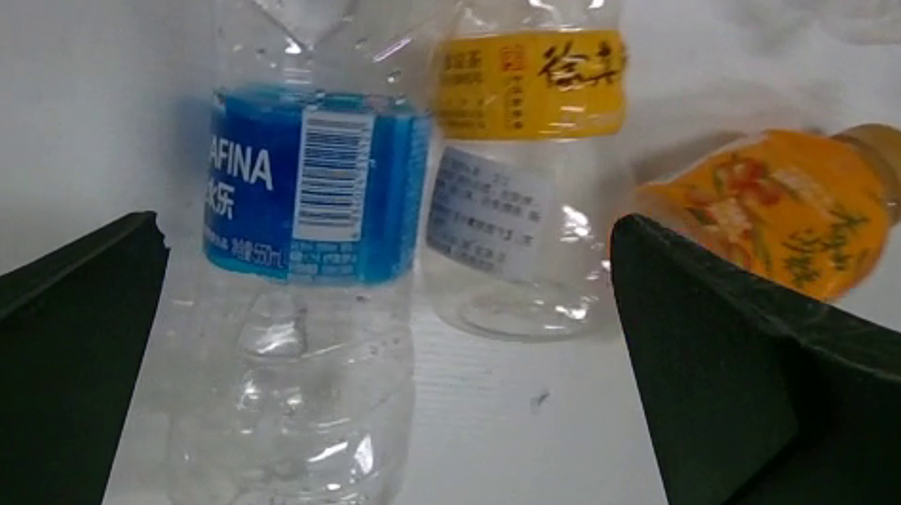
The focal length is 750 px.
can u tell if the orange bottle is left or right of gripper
Looks like right.
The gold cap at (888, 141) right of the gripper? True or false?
true
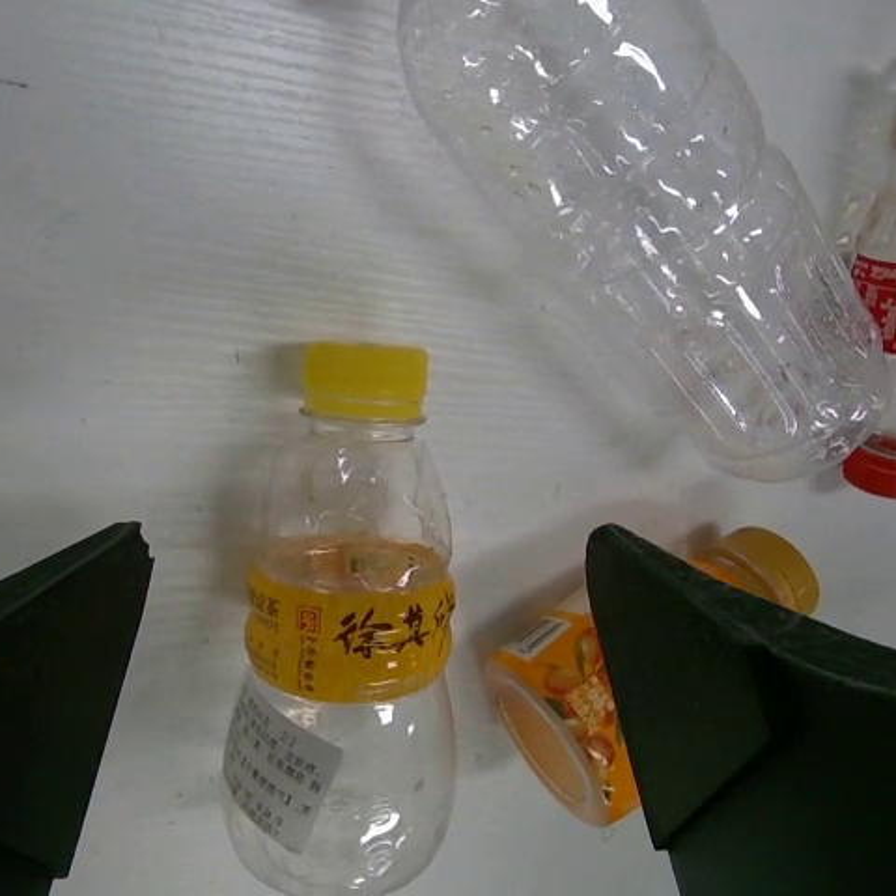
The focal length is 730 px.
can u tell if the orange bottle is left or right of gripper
Looks like right.
